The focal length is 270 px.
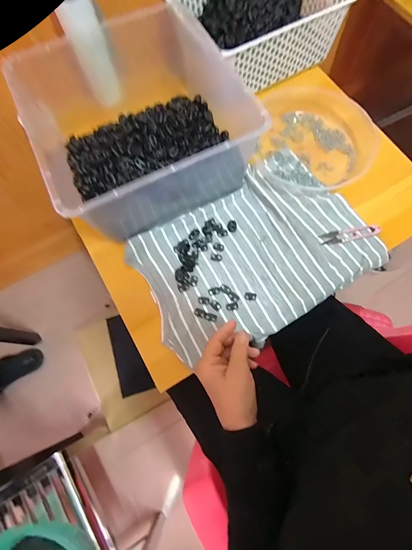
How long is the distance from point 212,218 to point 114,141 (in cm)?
21.2

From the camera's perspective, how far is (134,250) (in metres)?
0.460

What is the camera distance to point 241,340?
1.163 feet

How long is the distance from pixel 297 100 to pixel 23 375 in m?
1.071

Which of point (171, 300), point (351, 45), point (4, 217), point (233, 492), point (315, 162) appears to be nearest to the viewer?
point (233, 492)

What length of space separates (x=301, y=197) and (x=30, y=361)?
920 mm

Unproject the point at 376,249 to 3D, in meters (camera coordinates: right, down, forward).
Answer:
(0.286, -0.043, 0.456)

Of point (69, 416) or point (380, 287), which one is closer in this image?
point (69, 416)

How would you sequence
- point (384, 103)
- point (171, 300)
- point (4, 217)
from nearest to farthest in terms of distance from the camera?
point (171, 300) → point (4, 217) → point (384, 103)

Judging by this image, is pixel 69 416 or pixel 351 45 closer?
pixel 69 416

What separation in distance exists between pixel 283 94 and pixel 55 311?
91.5 cm

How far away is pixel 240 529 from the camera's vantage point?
0.295 meters

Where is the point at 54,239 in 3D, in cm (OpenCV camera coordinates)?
(-49.7, -11.5, 92.6)

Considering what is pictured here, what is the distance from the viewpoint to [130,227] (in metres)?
0.466

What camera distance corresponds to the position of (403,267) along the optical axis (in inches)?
40.18

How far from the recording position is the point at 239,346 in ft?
1.135

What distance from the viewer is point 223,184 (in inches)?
19.86

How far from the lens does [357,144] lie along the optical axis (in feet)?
1.734

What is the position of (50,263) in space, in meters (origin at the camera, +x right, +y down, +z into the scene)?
(-0.538, -0.037, 0.972)

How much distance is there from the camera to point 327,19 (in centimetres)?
50.7

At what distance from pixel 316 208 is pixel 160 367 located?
374 mm

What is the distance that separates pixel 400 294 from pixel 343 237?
772 mm

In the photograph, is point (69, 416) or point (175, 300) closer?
point (175, 300)
